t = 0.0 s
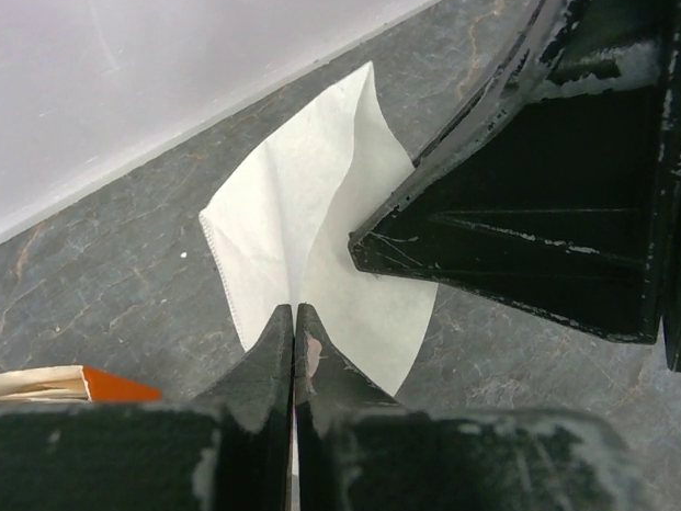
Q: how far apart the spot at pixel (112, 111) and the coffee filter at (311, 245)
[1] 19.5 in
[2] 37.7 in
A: [1]
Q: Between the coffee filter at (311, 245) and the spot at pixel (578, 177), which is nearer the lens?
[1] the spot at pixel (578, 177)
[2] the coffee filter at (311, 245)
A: [1]
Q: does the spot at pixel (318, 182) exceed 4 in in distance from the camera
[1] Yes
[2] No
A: [1]
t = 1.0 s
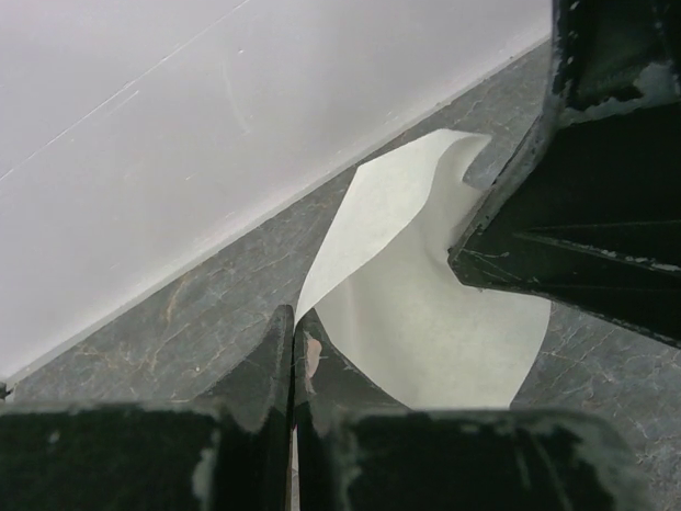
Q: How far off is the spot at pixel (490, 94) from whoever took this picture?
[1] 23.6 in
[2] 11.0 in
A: [1]
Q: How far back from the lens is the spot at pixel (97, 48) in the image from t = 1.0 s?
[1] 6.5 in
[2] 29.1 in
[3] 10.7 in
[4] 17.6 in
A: [4]
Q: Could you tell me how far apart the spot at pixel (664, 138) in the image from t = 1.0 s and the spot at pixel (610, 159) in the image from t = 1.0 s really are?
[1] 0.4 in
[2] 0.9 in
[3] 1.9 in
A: [1]
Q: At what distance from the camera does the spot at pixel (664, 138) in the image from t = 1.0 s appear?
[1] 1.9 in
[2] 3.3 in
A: [2]
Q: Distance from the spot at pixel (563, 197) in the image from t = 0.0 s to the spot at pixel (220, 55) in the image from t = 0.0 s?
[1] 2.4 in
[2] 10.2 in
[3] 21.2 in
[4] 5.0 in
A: [3]
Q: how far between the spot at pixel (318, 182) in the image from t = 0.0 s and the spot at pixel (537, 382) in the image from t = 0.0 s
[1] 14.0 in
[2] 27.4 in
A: [1]
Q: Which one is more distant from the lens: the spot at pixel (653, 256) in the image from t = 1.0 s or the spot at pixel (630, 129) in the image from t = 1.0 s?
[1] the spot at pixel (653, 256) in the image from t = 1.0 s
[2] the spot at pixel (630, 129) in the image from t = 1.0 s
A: [1]
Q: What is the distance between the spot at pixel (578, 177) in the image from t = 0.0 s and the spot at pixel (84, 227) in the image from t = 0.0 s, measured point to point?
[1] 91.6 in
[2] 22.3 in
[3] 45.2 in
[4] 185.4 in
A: [2]
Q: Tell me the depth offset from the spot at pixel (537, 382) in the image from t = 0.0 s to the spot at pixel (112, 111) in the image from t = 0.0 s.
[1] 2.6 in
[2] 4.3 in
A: [2]
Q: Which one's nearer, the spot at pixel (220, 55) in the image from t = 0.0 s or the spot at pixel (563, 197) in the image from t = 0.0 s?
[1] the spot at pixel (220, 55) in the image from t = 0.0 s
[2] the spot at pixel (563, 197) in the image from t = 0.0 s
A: [2]
